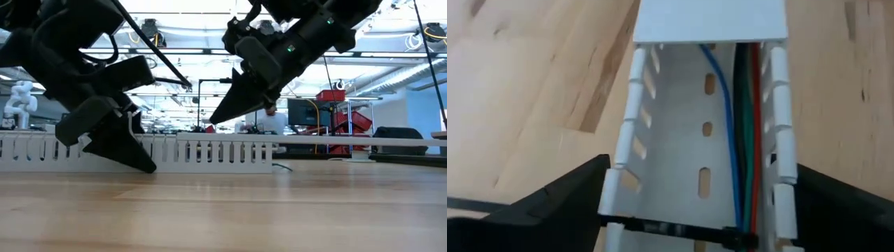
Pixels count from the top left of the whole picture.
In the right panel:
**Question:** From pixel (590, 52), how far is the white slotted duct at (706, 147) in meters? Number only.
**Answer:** 0.099

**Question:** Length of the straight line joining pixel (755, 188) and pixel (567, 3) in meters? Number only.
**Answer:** 0.180

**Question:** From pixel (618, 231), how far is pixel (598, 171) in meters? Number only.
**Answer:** 0.021

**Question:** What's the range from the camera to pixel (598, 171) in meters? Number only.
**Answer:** 0.091

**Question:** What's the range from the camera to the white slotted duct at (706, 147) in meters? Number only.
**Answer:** 0.117

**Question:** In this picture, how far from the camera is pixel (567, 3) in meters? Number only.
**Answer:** 0.186

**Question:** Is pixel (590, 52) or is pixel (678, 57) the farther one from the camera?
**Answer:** pixel (590, 52)

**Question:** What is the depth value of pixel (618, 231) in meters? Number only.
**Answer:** 0.084

